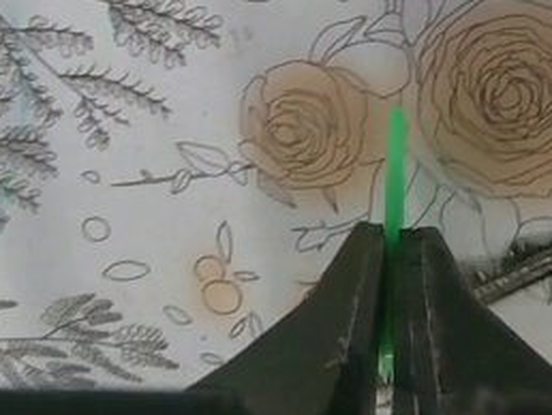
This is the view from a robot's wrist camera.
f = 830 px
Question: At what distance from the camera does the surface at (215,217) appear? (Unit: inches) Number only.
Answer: 7.1

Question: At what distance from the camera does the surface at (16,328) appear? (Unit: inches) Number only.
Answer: 8.1

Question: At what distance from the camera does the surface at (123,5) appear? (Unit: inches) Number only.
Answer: 6.9

